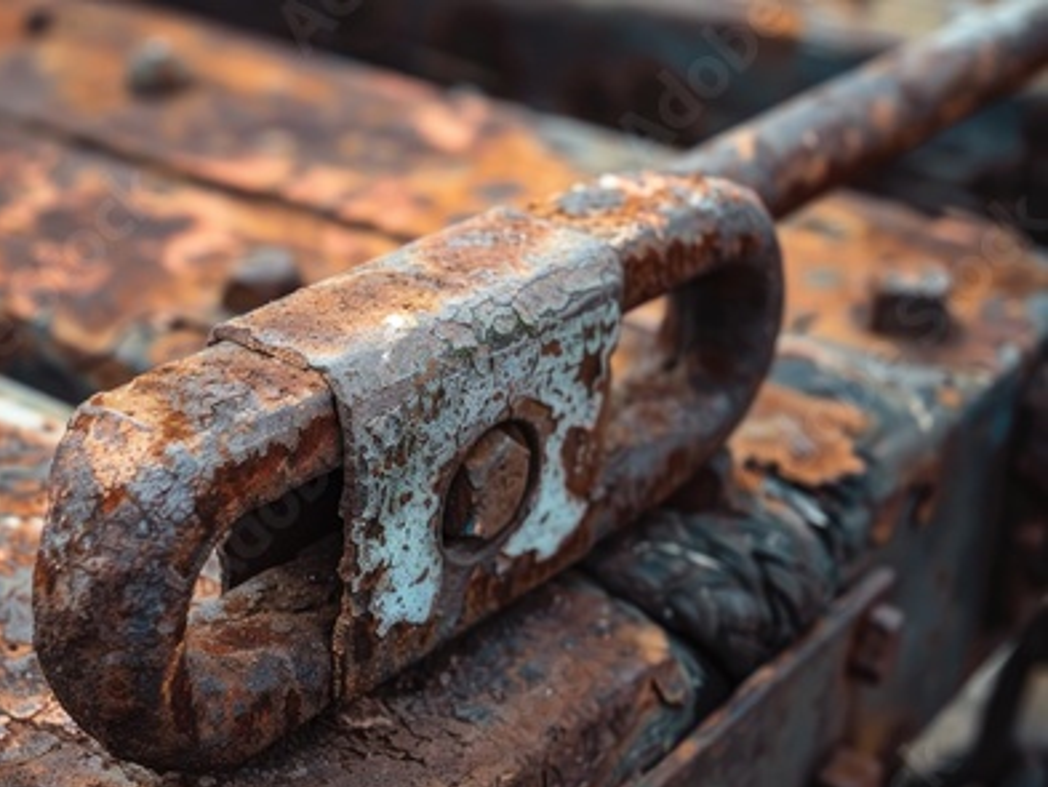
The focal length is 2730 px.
Before I go further, how long is the metal bolt at (489, 486)?
[a] 1.3 cm
[b] 2.3 cm
b

Depth to the metal bolt at (489, 486), please.
[a] 49.6 cm
[b] 108.1 cm
a

